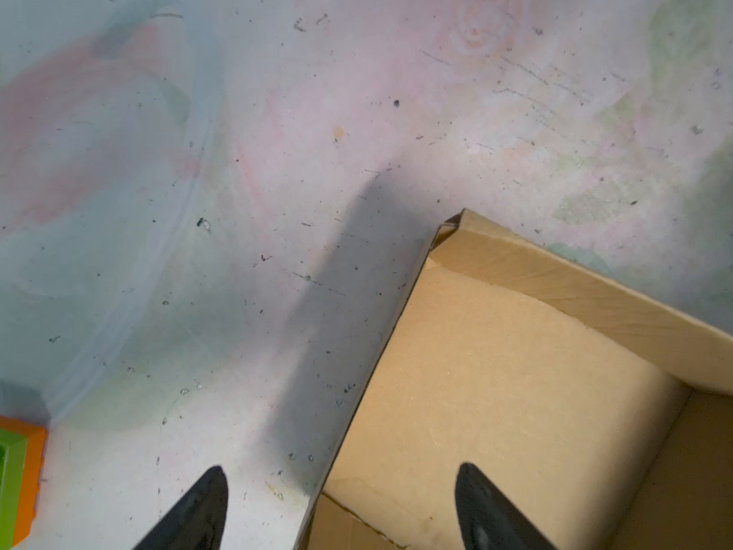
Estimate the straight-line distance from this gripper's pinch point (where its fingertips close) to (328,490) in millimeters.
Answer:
92

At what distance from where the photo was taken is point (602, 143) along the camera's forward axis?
0.560ft

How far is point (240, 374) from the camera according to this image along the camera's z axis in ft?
0.546

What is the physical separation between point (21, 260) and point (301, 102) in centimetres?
18.6

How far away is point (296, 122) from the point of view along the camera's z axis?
0.170m

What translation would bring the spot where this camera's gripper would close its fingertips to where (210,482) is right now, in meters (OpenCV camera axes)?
(-0.034, -0.005, -0.011)

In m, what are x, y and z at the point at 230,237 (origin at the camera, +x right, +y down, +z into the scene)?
(-0.077, -0.019, 0.168)

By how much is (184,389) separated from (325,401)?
83 millimetres

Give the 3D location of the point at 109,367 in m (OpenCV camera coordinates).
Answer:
(-0.152, 0.051, 0.166)

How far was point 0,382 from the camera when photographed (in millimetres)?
165

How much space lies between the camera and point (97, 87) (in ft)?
0.555

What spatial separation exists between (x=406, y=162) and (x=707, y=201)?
147mm

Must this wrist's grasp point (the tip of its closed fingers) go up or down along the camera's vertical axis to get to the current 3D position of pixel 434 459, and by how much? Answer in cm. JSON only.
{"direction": "down", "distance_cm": 3.5}

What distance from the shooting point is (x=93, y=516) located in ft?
0.538

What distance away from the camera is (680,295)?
169 millimetres

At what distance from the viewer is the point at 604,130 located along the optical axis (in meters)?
0.171

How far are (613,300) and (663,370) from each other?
78 millimetres

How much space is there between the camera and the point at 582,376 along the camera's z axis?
0.543 feet

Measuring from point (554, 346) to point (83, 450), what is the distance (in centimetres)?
27.5

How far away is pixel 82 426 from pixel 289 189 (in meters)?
0.181

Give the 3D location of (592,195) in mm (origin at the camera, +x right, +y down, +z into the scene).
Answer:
(112, -36, 170)

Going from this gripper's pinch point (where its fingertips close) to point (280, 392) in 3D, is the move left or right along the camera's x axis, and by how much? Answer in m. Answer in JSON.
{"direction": "left", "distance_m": 0.040}
